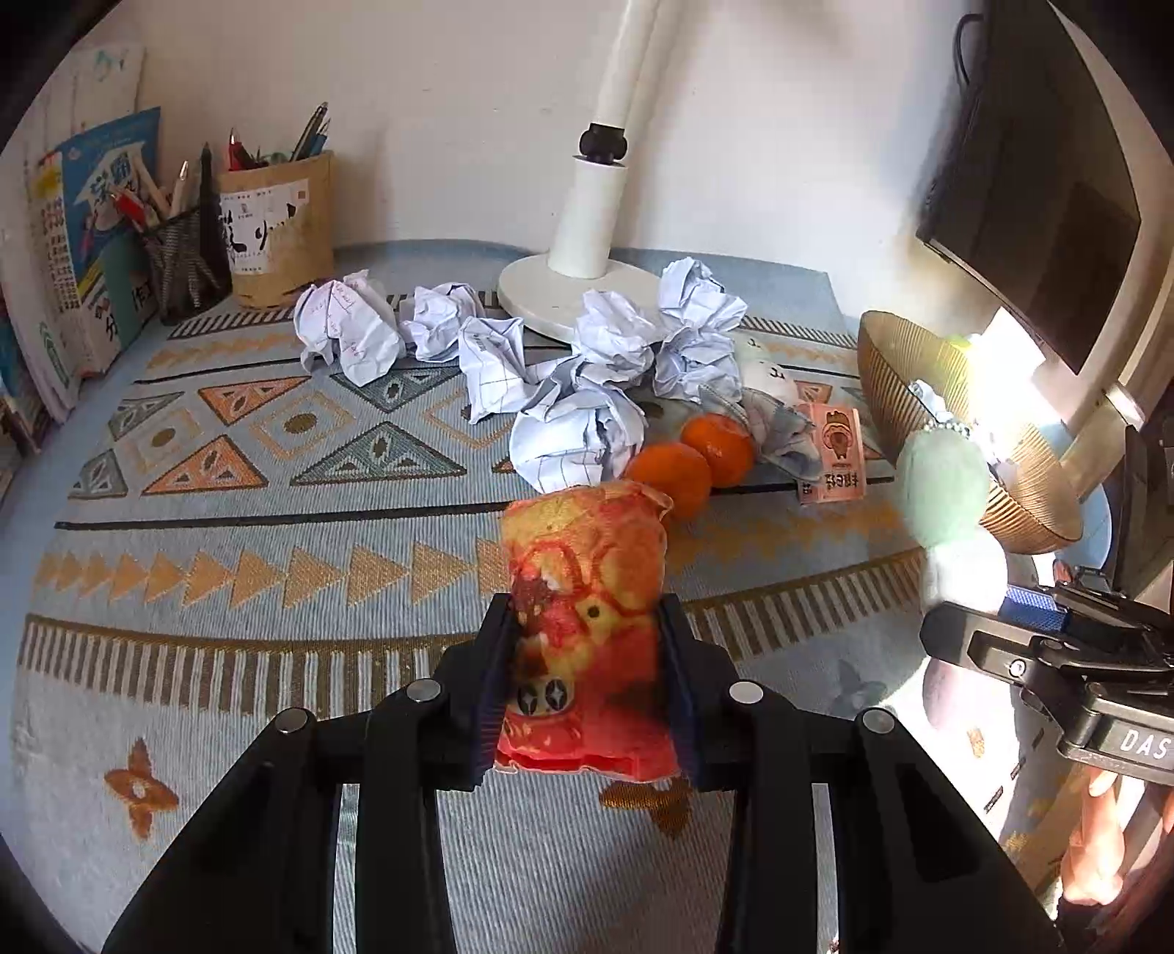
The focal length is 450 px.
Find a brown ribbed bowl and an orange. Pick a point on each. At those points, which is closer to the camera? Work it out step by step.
Brown ribbed bowl: pixel (919, 356), depth ≈ 34.0 cm
Orange: pixel (719, 439), depth ≈ 21.1 cm
Comparison: 21.1 < 34.0
Closer: orange
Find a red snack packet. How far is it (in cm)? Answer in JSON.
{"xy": [585, 551], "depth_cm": 11.2}
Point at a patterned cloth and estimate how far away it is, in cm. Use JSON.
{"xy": [271, 534], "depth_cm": 16.2}
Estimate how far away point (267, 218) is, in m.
0.219
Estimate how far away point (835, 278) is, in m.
0.465
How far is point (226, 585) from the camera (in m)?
0.141
